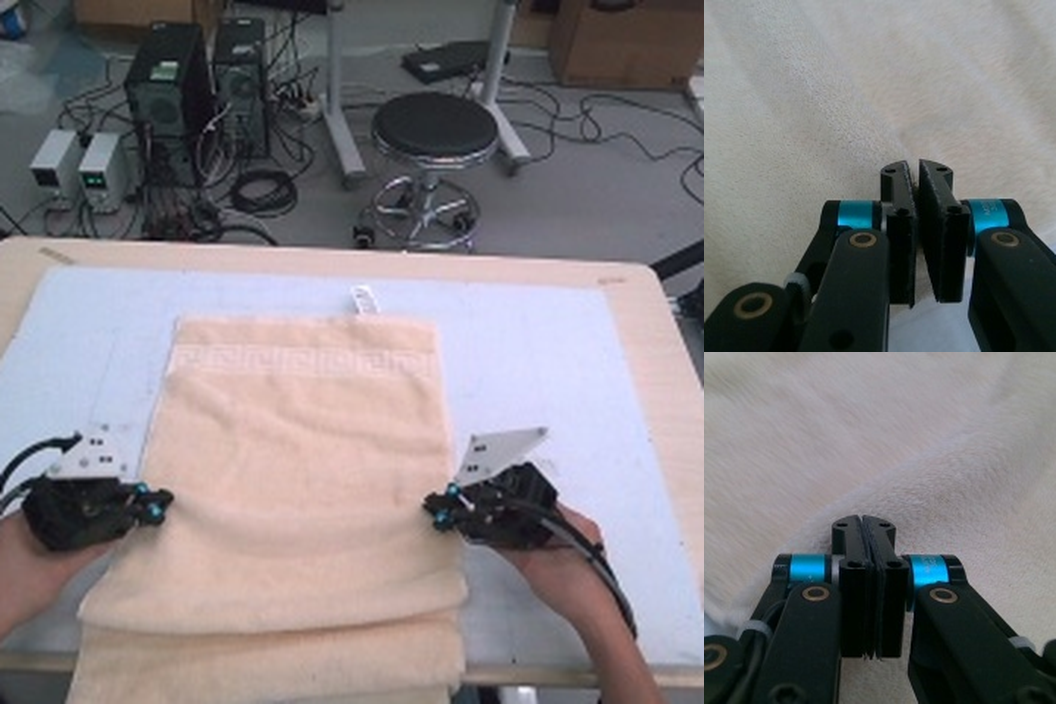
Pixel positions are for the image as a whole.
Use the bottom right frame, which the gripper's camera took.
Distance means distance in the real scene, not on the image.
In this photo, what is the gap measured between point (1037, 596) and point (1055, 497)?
6.7cm

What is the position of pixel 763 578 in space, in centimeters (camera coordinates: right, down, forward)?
(-3.9, 1.7, 10.3)

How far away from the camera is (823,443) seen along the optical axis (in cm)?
15.9

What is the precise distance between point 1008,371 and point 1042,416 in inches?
1.44

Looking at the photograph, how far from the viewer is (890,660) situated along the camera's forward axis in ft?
0.321

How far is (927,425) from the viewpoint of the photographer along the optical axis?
0.176m

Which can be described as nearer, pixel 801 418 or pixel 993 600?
pixel 993 600

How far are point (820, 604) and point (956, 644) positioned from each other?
0.028 metres

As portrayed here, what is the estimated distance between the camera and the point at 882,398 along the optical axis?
0.589 ft

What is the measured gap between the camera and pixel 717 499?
0.443ft

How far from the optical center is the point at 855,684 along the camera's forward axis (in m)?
0.093

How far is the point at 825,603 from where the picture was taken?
6.8 centimetres

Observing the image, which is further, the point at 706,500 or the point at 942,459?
the point at 942,459

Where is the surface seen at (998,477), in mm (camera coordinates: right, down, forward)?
(57, -25, 167)

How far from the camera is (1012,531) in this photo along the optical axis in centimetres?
15.4

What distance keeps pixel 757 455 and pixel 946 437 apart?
98mm

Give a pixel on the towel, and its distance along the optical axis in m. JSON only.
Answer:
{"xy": [813, 424], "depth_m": 0.163}
